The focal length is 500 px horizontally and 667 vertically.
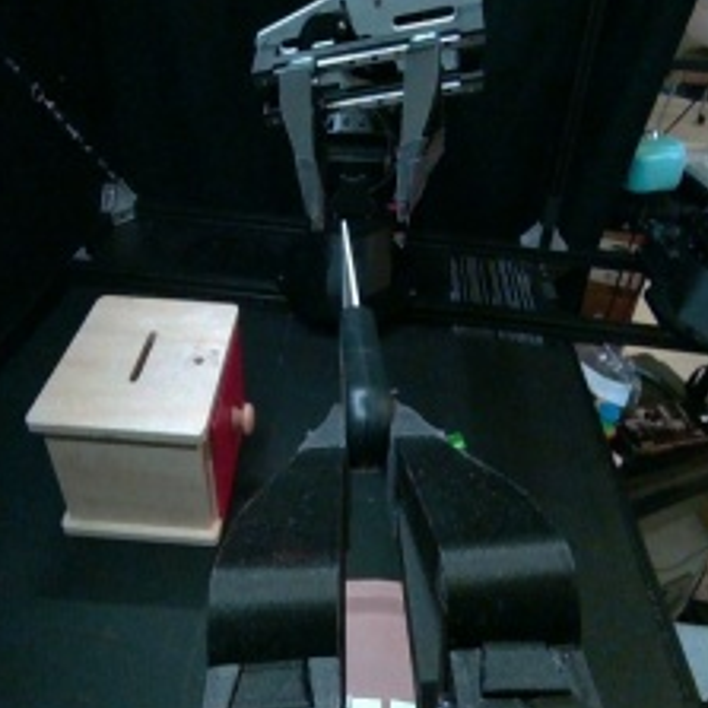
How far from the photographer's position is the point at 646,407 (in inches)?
36.33

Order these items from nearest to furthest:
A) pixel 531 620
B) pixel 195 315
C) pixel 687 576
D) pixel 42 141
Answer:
pixel 531 620
pixel 195 315
pixel 42 141
pixel 687 576

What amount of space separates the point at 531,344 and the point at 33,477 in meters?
0.59

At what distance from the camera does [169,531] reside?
44.2cm

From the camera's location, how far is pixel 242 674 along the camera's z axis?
2.79 inches

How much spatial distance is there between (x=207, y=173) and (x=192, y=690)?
0.61m

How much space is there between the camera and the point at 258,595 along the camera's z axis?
0.236ft

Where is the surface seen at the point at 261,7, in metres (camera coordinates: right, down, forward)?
(-0.131, -0.370, 0.699)

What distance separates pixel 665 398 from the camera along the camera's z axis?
3.101 feet

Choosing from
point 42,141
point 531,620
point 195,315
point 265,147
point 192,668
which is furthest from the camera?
point 265,147

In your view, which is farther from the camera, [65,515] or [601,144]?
[601,144]

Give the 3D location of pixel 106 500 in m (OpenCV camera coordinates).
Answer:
(-0.217, 0.096, 0.429)

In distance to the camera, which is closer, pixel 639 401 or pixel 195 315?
pixel 195 315

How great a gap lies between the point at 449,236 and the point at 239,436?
0.48 metres

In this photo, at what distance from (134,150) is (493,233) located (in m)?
0.60

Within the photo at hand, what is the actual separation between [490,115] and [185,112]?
46.9cm

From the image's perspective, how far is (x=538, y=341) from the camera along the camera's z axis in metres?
0.68

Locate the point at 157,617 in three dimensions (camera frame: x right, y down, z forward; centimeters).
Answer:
(-16.1, 16.2, 40.2)

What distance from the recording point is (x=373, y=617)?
405mm

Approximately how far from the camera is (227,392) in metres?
0.45

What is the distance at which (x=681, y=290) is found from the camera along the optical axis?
71.5 cm

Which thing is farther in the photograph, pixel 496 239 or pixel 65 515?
pixel 496 239

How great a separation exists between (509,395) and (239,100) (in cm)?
51.1
